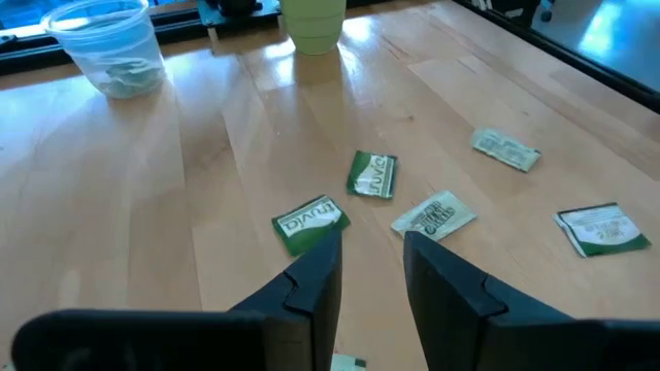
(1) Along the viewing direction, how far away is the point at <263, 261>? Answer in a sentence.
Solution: Along the camera's viewing axis, the point at <263, 261> is 24.6 centimetres out.
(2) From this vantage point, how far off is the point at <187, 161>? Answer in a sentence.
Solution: The distance between the lens and the point at <187, 161> is 32.2 centimetres.
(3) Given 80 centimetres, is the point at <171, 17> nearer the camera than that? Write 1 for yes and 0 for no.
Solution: 1
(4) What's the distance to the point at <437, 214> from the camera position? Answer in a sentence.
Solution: The point at <437, 214> sits 26.7 centimetres from the camera.
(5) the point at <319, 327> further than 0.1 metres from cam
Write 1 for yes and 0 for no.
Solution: 0
